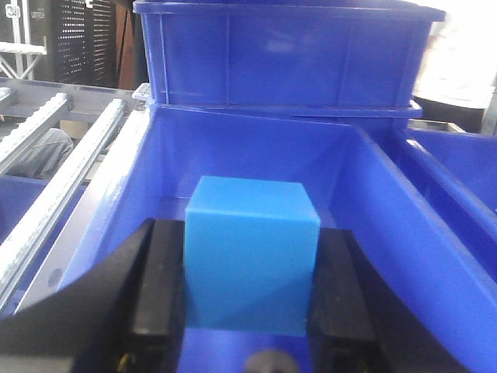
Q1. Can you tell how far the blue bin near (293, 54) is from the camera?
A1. approx. 0.590 m

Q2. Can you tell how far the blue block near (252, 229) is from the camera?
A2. approx. 0.098 m

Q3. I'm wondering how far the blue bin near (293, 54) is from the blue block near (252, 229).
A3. approx. 0.534 m

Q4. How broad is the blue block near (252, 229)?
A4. approx. 0.034 m

